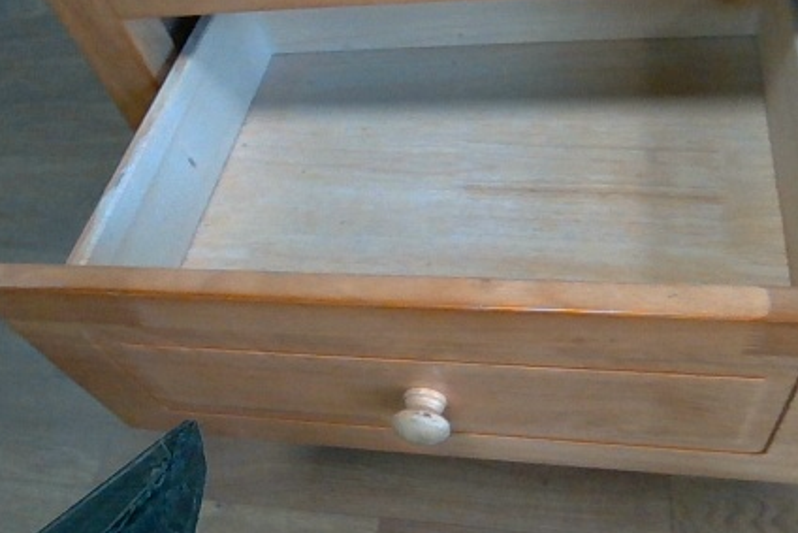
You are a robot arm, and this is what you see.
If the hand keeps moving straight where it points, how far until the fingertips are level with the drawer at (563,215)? 30.3 centimetres
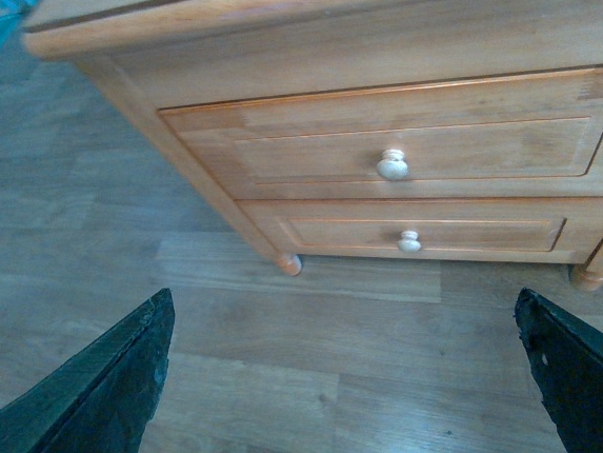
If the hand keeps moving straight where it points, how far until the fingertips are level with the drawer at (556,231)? 26.7 centimetres
